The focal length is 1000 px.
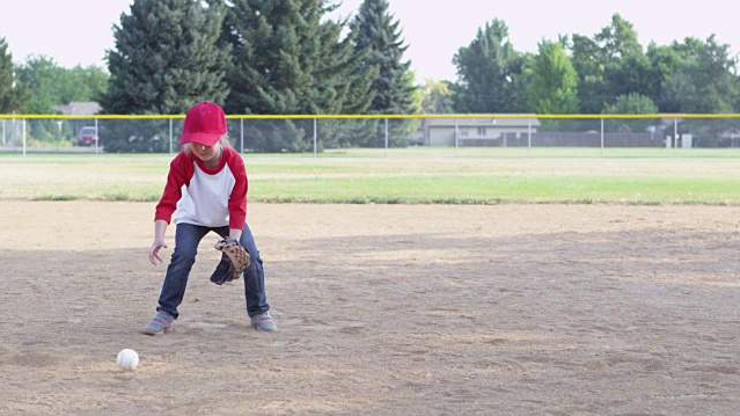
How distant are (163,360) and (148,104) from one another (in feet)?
139

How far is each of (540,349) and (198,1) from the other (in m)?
43.5

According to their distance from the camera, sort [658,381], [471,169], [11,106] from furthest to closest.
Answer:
[11,106], [471,169], [658,381]

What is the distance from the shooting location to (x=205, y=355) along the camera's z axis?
507 cm

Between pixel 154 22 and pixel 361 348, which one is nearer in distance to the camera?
pixel 361 348

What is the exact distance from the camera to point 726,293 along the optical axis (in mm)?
7150

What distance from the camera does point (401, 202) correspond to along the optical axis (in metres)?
16.1

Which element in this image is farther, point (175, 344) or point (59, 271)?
point (59, 271)

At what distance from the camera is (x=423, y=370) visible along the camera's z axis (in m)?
4.71

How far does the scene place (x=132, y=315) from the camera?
20.4 ft

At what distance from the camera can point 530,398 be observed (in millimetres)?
4195

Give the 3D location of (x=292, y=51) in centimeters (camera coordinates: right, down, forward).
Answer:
(-381, -767, 4888)

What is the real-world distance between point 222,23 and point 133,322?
46.2 m

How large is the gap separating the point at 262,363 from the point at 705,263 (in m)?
5.35

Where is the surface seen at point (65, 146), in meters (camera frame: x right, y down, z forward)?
(-10.58, -2.13, 34.62)

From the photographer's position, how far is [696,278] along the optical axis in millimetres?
7935

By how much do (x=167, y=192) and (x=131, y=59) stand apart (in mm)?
42520

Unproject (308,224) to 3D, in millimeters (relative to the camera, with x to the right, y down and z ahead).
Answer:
(-771, 204, 12507)

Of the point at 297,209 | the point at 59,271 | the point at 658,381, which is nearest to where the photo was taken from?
the point at 658,381

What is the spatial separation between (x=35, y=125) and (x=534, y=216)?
80.1ft

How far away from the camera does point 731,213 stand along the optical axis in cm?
1426

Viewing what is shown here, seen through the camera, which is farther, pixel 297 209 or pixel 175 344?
pixel 297 209

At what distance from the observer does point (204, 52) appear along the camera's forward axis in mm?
46219
